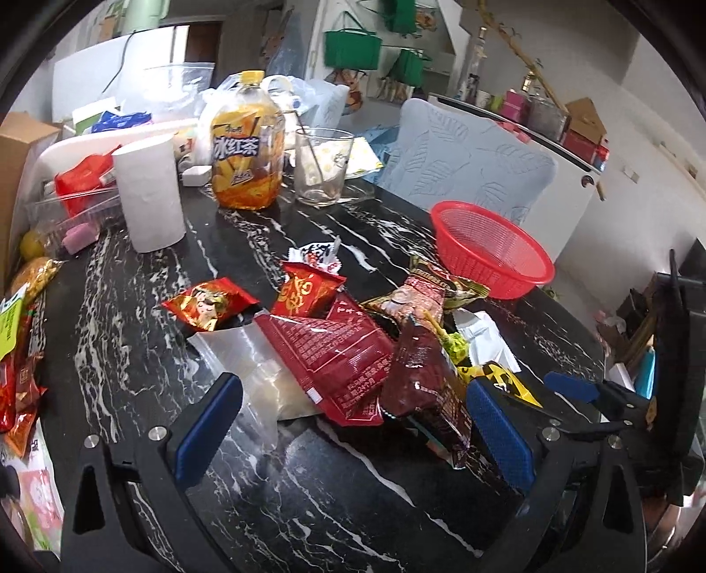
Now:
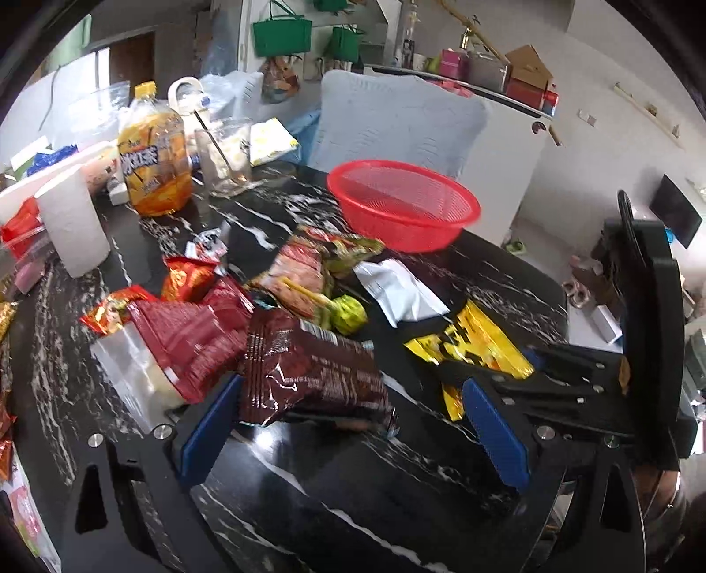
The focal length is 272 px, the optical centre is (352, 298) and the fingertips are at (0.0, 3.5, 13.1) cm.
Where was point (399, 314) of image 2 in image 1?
[484, 361]
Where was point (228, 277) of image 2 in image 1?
[343, 294]
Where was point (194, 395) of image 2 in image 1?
[338, 417]
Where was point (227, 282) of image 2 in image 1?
[345, 300]
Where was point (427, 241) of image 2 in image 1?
[508, 290]
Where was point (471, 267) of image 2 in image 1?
[537, 318]
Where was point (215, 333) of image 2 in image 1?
[377, 357]
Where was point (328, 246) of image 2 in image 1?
[450, 285]
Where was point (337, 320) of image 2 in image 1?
[448, 353]
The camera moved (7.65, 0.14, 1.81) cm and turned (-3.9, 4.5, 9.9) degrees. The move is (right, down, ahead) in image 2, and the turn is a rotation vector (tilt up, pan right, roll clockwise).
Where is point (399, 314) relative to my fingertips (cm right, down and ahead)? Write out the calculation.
Match in image 1: (484, 361)
Lens distortion: too large to triangulate
Depth ~ 20.4 cm
Right of the camera = (x - centre x) * depth / focal length = (399 - 352) * 20.4 / 272 = 3.5 cm
Down from the camera = (y - centre y) * depth / focal length = (314 - 298) * 20.4 / 272 = 1.2 cm
Offset = (right, down, depth) - fingertips = (3.5, 1.2, 20.4) - (0.0, 3.5, 13.1) = (3.5, -2.3, 7.3) cm
Between the fingers? no
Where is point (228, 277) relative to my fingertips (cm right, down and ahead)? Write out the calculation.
Match in image 1: (343, 294)
Lens distortion: too large to triangulate
Depth ~ 19.6 cm
Right of the camera ~ -9.7 cm
Down from the camera ~ -1.6 cm
Offset = (right, down, depth) - fingertips = (-9.7, -1.6, 19.6) - (0.0, 3.5, 13.1) = (-9.7, -5.1, 6.5) cm
Between the fingers? no
